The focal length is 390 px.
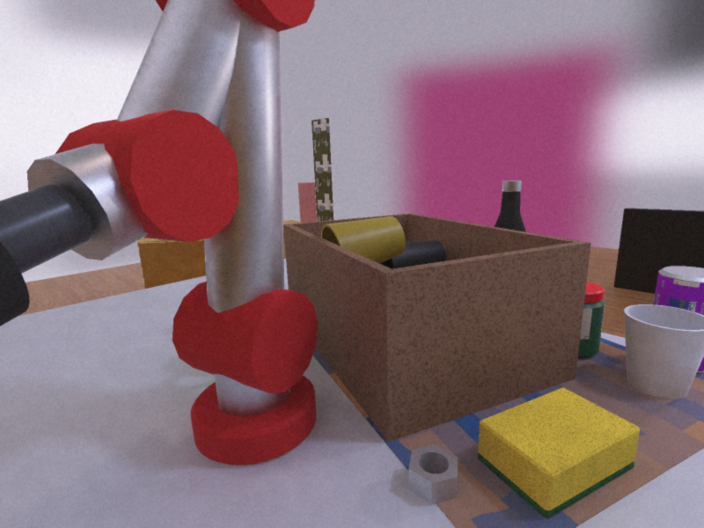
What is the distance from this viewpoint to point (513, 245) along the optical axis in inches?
20.56

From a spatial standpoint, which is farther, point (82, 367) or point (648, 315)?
point (82, 367)

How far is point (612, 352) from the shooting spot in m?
0.535

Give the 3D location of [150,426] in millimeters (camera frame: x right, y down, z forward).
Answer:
(-216, 174, 414)

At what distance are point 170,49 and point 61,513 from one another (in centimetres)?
37.4

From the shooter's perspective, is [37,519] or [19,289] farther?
[37,519]

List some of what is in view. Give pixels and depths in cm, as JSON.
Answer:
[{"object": "cup", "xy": [368, 238], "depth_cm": 50.6}, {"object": "sponge", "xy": [557, 449], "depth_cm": 30.3}, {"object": "nut", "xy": [431, 482], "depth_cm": 30.0}]

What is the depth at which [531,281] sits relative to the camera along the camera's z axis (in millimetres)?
408

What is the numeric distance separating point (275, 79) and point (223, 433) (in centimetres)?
31.7

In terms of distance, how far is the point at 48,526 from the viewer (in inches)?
11.74

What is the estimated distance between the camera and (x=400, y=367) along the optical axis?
1.189 ft

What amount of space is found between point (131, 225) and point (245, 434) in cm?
20.3

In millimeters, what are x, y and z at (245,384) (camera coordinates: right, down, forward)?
(-98, 110, 354)

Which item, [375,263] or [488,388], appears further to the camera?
[488,388]

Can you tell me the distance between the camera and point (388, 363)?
35.6cm

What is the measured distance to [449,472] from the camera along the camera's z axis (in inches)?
12.19

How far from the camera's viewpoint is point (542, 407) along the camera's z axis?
1.167 feet

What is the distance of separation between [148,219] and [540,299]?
0.385m
